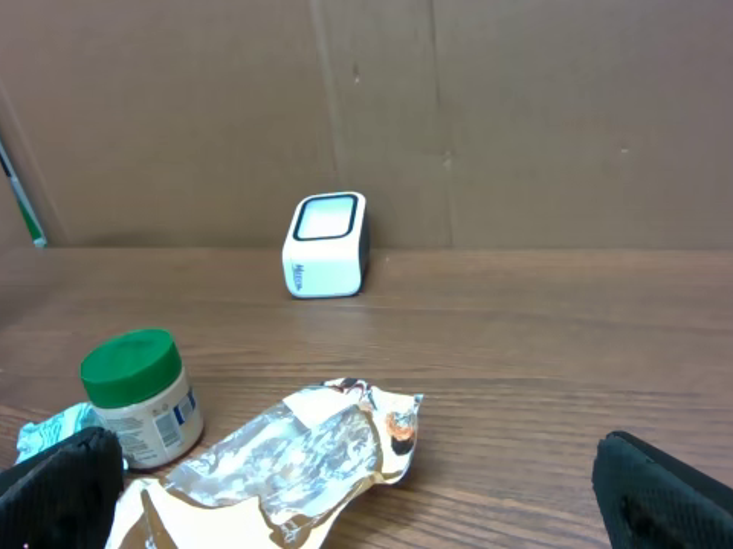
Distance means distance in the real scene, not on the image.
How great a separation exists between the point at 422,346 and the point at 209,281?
0.340m

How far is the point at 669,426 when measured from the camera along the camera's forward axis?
326mm

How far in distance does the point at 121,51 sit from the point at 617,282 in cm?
72.9

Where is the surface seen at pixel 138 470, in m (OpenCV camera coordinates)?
(-0.167, 0.144, 0.359)

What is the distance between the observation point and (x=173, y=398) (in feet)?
1.140

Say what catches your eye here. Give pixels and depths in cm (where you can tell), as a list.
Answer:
- crinkled clear snack bag (304,456)
- green-lidded jar (138,398): 32.9 cm
- white barcode scanner (327,243): 55.2 cm

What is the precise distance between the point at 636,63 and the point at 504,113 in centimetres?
13.3

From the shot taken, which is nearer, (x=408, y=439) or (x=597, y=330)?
(x=408, y=439)

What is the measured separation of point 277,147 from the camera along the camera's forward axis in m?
0.683

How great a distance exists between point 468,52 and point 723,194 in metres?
0.303

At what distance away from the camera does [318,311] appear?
1.772ft

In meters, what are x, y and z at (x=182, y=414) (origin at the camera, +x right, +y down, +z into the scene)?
(-0.133, 0.101, 0.356)

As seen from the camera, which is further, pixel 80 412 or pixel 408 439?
pixel 80 412

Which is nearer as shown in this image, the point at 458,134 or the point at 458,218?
the point at 458,134

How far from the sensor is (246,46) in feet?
2.075

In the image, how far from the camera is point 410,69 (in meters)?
0.568

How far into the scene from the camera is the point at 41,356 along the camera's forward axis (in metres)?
0.545

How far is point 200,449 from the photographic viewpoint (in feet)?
1.218
